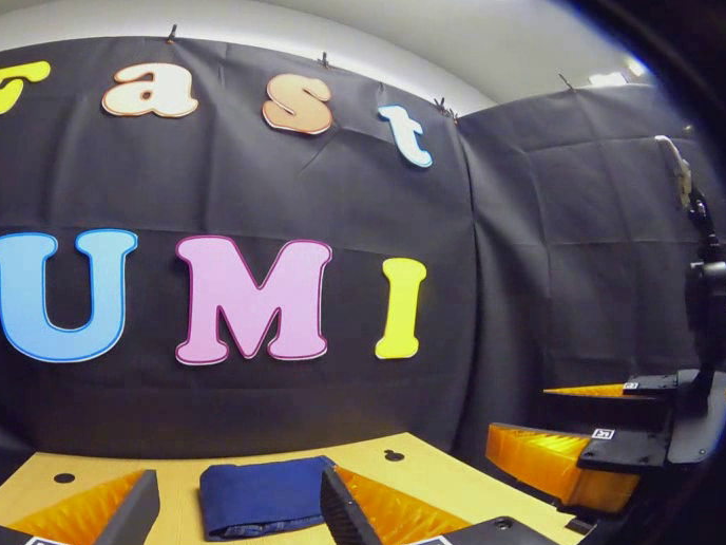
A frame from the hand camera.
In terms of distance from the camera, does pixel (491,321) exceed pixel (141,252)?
Yes

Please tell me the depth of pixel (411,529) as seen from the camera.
7.7 centimeters

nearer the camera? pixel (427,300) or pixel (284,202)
Pixel (284,202)

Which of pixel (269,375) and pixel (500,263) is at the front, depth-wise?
Pixel (269,375)

